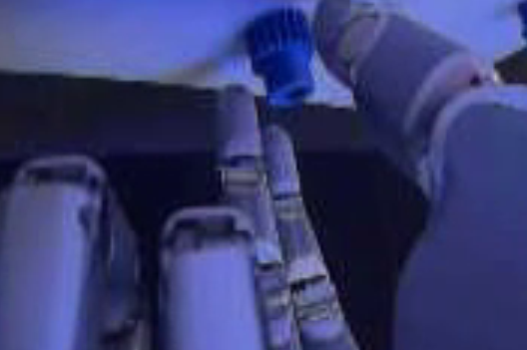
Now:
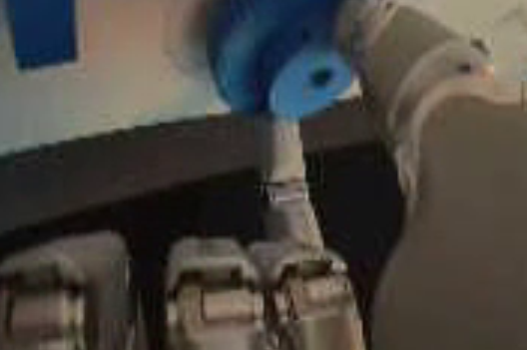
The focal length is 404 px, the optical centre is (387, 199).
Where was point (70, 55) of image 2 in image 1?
moved
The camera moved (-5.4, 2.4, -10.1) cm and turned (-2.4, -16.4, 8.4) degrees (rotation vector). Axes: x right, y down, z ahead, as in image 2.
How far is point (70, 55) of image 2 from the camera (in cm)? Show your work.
Same point in image 1: it moved, so can't triangulate
Depth by eye ≈ 6.0 cm
